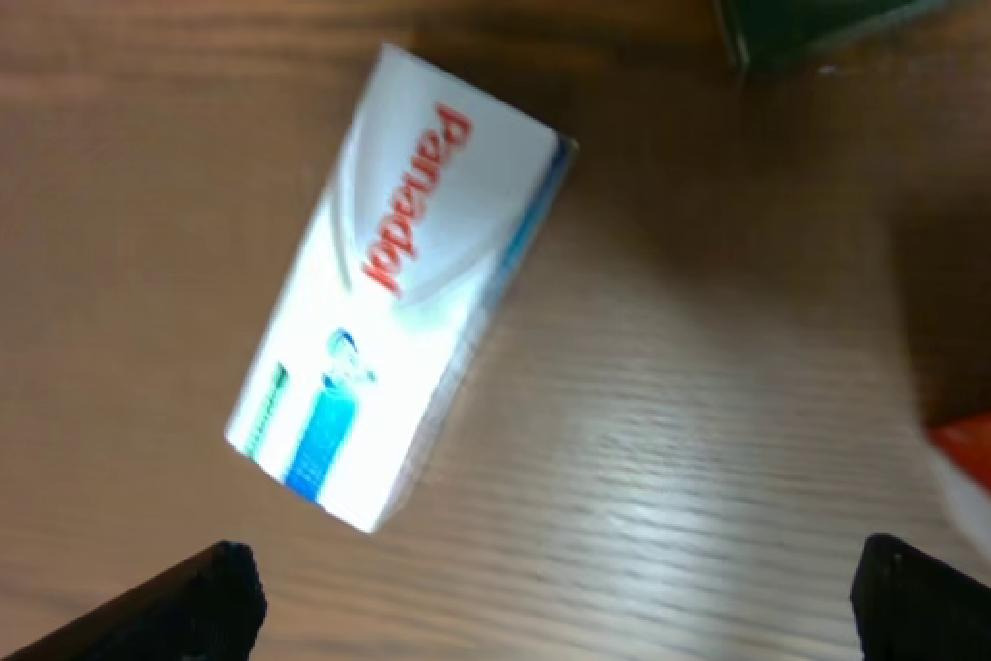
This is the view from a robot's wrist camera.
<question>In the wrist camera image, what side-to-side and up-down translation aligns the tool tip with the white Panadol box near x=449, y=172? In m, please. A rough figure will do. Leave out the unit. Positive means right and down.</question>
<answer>(-0.02, -0.04)</answer>
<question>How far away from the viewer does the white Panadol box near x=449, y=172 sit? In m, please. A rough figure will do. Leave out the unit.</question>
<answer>0.15</answer>
